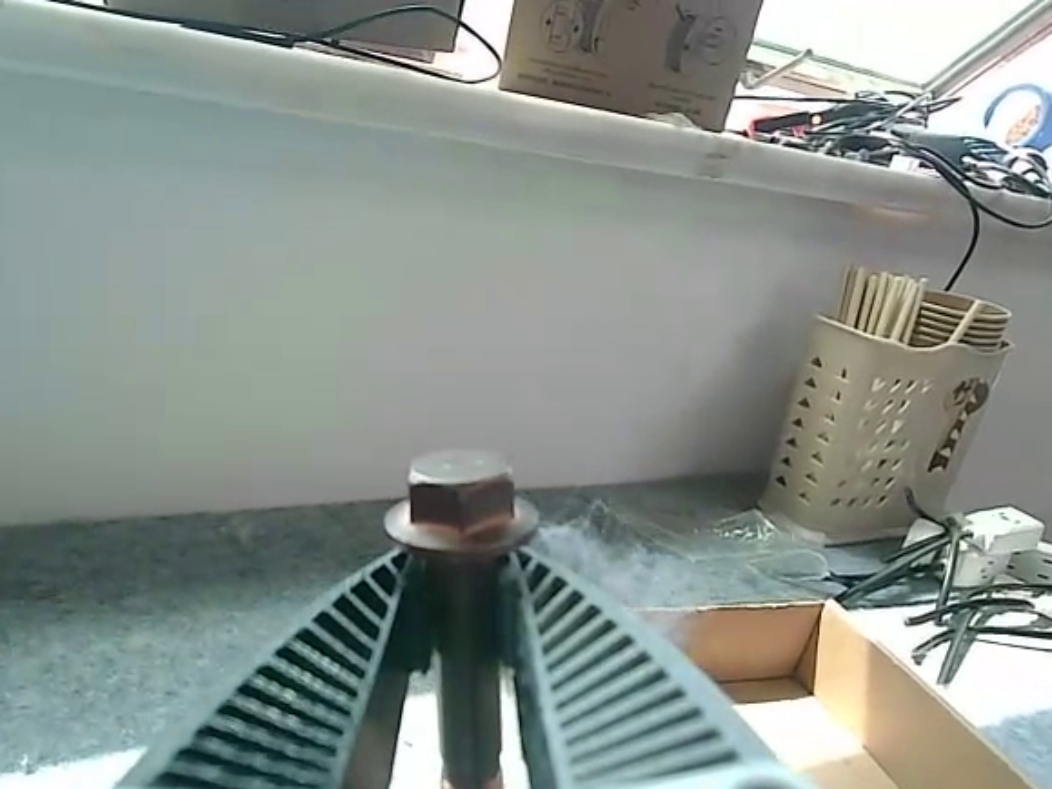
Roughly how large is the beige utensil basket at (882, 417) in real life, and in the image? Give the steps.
Actual span ≈ 15.6 cm
Edges: (850, 541), (908, 345)
Apparent span = √((908 − 850)² + (541 − 345)²) = 204 px
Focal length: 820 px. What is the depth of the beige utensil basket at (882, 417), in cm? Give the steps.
Distance = focal length × actual span ÷ apparent span = 820 × 15.6 ÷ 204 = 62.7 cm
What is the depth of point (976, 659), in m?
0.502
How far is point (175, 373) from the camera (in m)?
0.466
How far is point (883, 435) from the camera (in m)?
0.611
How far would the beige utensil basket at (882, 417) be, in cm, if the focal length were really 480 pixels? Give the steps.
Distance = focal length × actual span ÷ apparent span = 480 × 15.6 ÷ 204 = 36.7 cm
